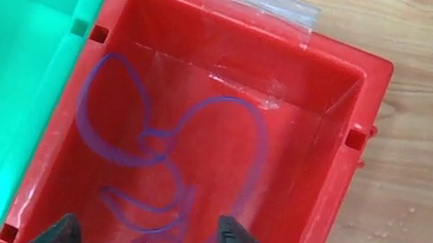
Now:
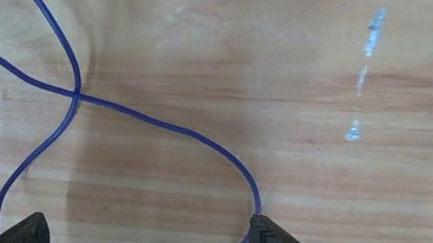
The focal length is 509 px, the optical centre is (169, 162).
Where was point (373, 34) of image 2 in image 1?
out of view
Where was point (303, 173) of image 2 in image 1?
out of view
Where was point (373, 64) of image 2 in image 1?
out of view
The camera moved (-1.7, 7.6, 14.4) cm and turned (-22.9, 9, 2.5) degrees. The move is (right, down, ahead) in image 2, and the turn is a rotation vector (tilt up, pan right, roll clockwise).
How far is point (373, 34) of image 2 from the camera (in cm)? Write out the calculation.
Same point in image 1: out of view, so can't triangulate
Estimated depth ~ 15.9 cm
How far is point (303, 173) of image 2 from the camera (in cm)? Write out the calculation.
Same point in image 1: out of view, so can't triangulate
Estimated depth ~ 17.1 cm
